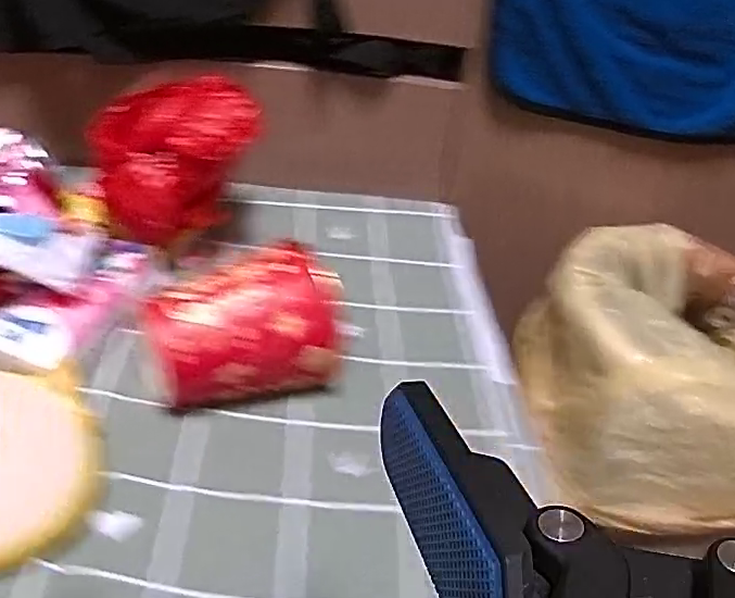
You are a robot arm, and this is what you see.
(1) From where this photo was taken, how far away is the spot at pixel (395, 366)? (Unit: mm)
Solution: 358 mm
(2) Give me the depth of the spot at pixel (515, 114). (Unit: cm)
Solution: 48.8 cm
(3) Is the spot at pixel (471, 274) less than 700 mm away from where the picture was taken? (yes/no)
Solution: yes
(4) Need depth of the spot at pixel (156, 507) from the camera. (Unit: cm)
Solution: 25.4 cm
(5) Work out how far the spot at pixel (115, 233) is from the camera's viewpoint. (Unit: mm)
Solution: 370 mm
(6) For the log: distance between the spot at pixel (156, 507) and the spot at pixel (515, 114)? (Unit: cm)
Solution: 37.8 cm
